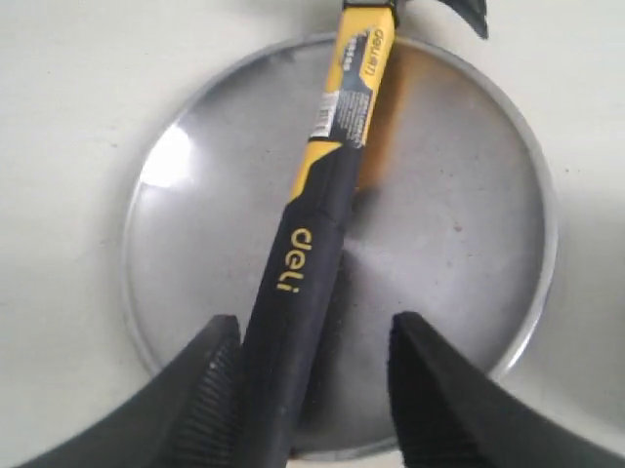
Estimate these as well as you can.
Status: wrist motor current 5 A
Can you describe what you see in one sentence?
I see a black and yellow hammer lying across a round, shiny grey plate or lid on a pale surface, with my two dark gripper fingers at the bottom of the view.
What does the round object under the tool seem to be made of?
It seems to be made of metal.
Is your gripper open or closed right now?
My gripper is open.
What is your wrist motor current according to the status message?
My wrist motor current is 5 A.
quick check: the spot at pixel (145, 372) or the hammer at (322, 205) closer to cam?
hammer at (322, 205)
